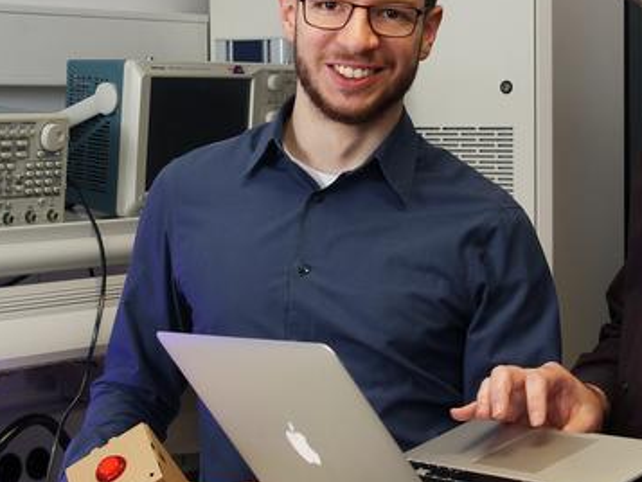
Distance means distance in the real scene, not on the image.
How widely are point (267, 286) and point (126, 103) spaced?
732 mm

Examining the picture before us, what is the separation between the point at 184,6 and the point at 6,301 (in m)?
1.23

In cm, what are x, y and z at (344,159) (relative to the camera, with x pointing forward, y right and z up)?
(176, 3, 9)

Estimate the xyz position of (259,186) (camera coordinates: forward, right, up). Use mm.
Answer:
(1784, -70, 63)

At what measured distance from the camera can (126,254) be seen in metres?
2.28

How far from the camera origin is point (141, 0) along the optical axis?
3038 mm

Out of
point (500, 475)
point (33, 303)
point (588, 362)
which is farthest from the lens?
point (33, 303)

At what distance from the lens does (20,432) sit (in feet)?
7.96

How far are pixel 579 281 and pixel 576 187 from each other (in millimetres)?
180

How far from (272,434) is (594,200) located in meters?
1.69

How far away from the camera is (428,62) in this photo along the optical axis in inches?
109

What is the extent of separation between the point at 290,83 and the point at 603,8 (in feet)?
2.05

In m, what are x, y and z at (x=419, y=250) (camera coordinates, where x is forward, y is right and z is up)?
(1.70, 0.11, -0.01)

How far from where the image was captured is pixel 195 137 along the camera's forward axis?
2475 mm

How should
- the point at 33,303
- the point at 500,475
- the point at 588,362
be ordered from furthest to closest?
the point at 33,303
the point at 588,362
the point at 500,475

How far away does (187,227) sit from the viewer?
5.85 feet

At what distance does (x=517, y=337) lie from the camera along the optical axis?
168 cm

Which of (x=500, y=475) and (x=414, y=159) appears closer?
(x=500, y=475)

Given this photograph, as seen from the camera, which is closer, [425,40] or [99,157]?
[425,40]

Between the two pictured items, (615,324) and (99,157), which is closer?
(615,324)

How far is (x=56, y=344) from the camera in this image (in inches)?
81.5

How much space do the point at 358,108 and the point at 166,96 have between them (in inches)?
30.0

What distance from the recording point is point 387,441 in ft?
3.77
